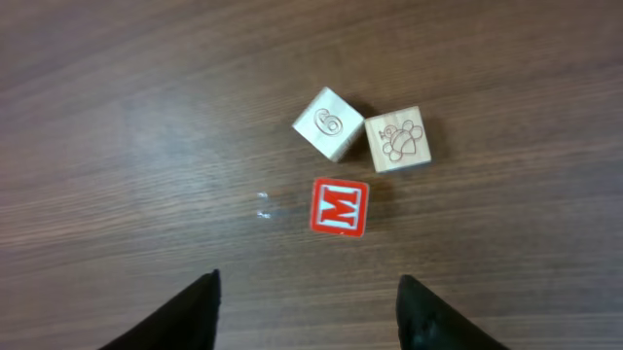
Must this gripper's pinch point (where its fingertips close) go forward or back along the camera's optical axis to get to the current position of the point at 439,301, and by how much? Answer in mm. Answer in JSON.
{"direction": "back", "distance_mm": 21}

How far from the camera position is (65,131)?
0.258 m

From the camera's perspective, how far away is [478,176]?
0.189 metres

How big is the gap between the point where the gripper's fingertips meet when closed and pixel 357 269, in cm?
11.5

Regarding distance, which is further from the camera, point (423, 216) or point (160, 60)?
point (160, 60)

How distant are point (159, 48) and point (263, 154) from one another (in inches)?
4.71

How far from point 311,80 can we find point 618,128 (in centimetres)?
17.9

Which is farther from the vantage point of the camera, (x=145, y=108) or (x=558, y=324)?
(x=145, y=108)

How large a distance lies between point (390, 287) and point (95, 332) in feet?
0.752

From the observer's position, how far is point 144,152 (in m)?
0.240

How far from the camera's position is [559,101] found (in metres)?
0.181

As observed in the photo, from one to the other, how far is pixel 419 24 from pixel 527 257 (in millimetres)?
155

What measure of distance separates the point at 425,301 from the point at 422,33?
0.585 ft

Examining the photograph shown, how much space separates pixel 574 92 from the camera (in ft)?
0.588

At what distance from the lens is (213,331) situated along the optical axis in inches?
3.49

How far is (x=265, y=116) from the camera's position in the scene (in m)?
0.220

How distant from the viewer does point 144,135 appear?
0.241 meters

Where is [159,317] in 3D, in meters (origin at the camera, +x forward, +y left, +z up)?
(0.065, 0.031, -0.030)

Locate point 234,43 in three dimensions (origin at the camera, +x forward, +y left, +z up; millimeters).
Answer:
(227, 54, 95)

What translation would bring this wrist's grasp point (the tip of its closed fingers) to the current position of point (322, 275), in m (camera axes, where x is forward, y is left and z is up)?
(0.112, -0.010, -0.032)

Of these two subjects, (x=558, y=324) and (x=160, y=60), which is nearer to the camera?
(x=558, y=324)

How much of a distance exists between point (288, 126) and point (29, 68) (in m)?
0.240

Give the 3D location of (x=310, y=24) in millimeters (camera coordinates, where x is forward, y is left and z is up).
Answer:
(215, -1, 102)

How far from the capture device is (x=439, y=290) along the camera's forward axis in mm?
191

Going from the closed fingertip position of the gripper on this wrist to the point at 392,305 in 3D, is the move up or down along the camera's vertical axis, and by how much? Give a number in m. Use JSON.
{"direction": "down", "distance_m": 0.048}
